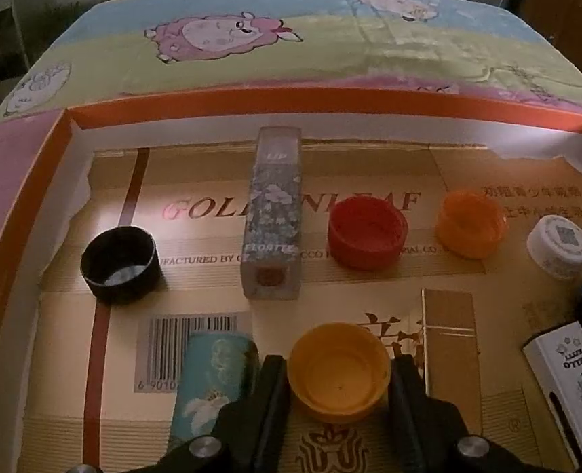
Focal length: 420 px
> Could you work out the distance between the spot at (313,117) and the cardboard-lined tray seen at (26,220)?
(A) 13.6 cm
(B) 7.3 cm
(A) 13.6 cm
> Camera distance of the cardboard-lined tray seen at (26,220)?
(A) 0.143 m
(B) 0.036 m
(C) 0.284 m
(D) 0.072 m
(A) 0.143 m
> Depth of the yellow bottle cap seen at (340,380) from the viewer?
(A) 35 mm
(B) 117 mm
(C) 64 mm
(B) 117 mm
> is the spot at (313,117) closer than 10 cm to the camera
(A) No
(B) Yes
(A) No
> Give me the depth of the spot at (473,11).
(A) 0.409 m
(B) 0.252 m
(A) 0.409 m
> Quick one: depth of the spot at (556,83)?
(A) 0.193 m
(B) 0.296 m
(B) 0.296 m
